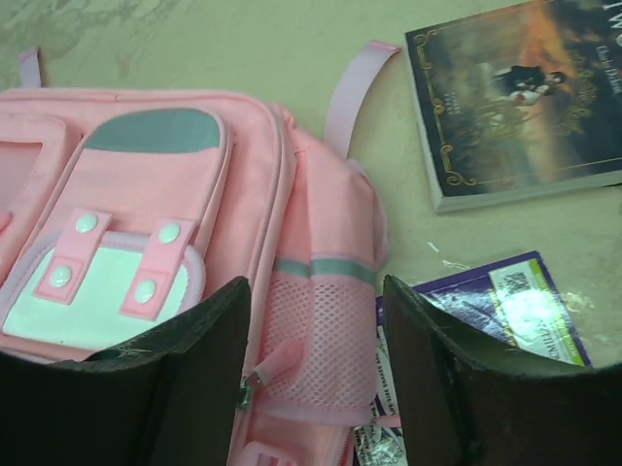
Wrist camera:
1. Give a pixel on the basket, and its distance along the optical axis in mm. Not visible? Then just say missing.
missing
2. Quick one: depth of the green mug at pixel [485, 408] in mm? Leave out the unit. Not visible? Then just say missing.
missing
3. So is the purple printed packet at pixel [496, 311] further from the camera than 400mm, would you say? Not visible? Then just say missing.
No.
